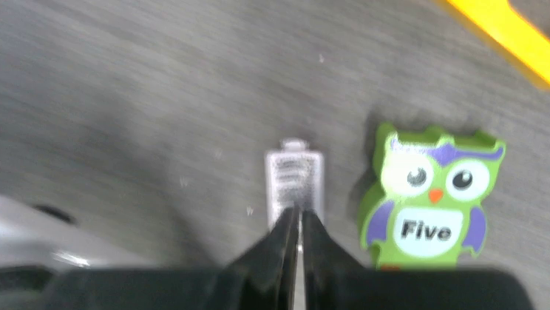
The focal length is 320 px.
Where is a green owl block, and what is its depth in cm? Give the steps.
Pixel: (422, 221)
Edge pixels: (372, 186), (483, 211)
Size in pixels = sqrt((483 - 372)**2 + (211 - 186)**2) = 114 px
Real size ~ 4.6 cm
Depth = focal length * real size / size in pixels = 320 * 4.6 / 114 = 12.9 cm
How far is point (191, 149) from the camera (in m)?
0.146
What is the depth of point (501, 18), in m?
0.107
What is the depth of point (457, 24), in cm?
12.2
